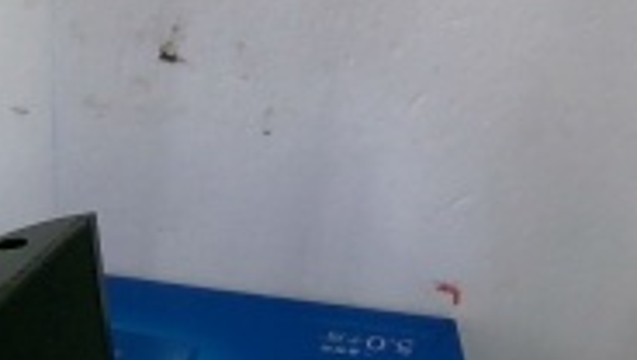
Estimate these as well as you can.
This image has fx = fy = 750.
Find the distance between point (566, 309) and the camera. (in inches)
11.4 inches
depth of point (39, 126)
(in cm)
27.8 centimeters
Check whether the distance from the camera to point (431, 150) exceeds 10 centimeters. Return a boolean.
true
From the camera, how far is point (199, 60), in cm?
26.9 centimeters
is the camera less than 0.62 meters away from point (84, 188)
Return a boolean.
true
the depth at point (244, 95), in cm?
27.2 centimeters
